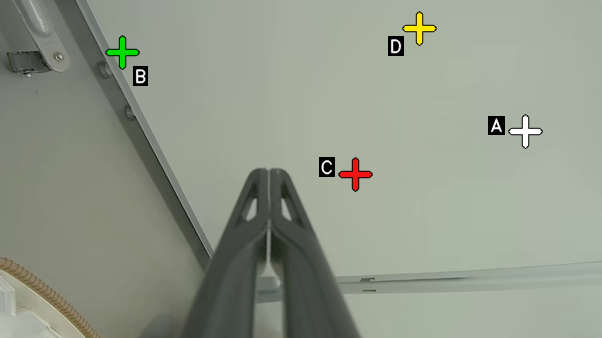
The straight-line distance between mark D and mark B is 51.7 cm.
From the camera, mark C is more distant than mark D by 17.3 cm.
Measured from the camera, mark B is 56.6 cm away.
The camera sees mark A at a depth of 59.5 cm.
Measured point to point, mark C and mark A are 29.6 cm apart.
